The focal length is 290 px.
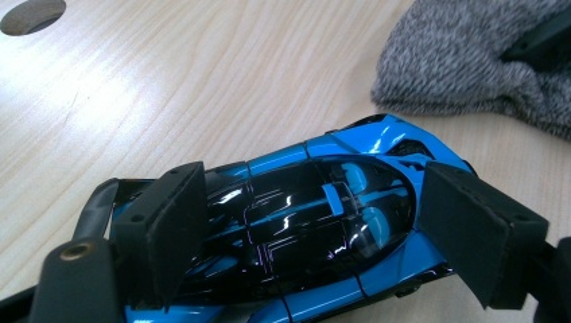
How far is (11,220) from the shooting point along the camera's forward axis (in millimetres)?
141

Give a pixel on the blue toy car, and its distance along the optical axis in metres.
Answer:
(317, 222), 0.094 metres

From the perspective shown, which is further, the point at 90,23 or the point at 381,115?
the point at 90,23

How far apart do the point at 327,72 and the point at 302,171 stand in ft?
0.286

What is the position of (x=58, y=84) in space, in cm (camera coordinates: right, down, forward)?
(-14.6, -5.0, 18.6)

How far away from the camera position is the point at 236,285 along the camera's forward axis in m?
0.091

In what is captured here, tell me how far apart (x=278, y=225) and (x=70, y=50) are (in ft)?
0.679

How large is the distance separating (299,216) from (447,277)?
0.068 metres

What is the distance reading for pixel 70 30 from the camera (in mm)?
213

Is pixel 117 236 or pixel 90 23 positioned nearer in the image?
pixel 117 236

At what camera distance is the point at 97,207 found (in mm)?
93

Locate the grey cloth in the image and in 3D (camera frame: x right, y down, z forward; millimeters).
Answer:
[472,61], at (85, -46, 132)

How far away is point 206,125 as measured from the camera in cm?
16.0

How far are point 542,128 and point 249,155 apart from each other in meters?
0.145

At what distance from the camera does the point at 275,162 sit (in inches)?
4.66

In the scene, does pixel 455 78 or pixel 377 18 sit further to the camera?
pixel 377 18

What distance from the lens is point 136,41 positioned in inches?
7.91

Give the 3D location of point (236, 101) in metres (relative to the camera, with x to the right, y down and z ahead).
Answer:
(-0.028, -0.034, 0.167)

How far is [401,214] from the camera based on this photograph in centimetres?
10.3
